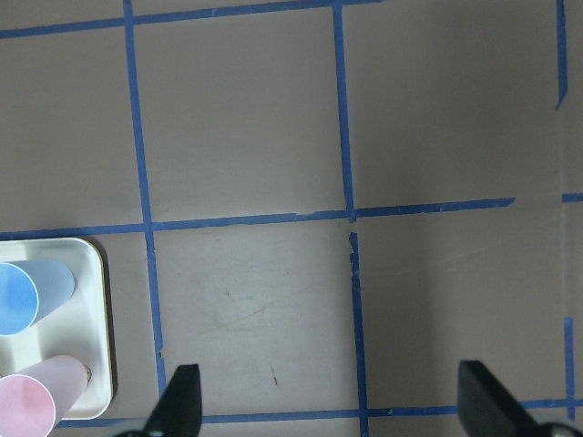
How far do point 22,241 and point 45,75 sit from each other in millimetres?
200

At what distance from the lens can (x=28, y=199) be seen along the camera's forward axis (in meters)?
0.51

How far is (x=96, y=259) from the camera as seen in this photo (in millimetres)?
503

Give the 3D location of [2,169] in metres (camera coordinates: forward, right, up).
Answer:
(0.507, -0.351, 0.061)

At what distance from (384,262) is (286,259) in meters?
0.12

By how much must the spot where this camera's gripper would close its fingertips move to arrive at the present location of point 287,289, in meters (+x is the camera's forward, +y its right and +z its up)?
(0.340, -0.020, -0.025)

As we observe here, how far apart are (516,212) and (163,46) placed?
44.7cm

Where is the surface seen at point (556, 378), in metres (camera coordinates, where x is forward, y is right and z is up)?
(0.491, 0.306, -0.185)

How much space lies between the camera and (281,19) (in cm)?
47.8

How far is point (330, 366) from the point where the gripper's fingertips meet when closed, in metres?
0.36

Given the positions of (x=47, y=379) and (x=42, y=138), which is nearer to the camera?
(x=47, y=379)

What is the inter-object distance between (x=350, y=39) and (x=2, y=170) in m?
0.44

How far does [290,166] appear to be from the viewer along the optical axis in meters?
0.49

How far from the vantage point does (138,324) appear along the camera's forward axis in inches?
20.17

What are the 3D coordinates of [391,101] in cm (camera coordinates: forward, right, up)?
(47.8, 11.0, 13.5)

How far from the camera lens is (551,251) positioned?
481 mm

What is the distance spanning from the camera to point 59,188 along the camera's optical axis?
50.5cm

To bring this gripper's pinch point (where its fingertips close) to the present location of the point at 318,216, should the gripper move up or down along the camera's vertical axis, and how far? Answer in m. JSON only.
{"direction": "up", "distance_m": 0.062}

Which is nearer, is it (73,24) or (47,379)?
(47,379)

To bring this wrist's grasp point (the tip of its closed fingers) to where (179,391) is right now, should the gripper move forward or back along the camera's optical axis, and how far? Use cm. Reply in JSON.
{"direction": "back", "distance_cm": 3.4}

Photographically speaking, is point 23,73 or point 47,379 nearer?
point 47,379

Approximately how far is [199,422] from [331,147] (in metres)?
0.38

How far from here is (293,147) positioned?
488 millimetres

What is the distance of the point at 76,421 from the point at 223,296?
248 millimetres

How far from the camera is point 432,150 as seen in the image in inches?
18.89
